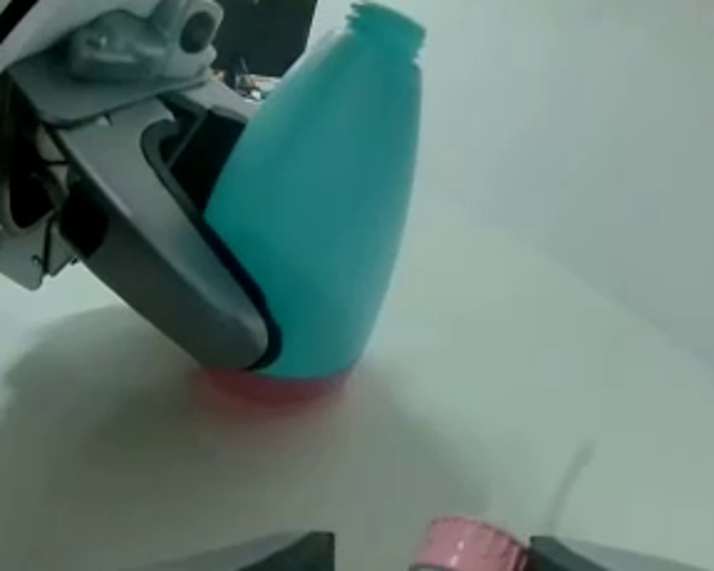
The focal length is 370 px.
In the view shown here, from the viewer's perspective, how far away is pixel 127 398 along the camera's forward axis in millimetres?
166

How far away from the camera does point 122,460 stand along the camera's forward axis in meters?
0.137

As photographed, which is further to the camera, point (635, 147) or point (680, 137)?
point (635, 147)

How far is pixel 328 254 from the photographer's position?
0.132 meters

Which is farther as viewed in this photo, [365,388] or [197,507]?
[365,388]

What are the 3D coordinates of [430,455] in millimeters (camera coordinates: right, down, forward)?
(34, 83, 168)

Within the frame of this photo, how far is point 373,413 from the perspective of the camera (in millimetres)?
187

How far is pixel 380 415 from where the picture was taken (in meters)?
0.186

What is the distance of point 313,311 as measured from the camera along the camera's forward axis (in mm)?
137

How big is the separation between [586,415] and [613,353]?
0.120m

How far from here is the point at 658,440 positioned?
19.9cm

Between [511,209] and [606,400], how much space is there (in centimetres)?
85.7

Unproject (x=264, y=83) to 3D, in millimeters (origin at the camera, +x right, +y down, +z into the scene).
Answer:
(-411, -863, 1557)

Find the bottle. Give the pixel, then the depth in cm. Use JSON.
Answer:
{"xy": [313, 212], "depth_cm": 12.7}

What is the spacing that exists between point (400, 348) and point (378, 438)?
77mm

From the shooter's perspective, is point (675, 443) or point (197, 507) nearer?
point (197, 507)

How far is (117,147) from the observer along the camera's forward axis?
10.9 centimetres

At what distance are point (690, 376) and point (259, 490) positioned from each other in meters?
0.418
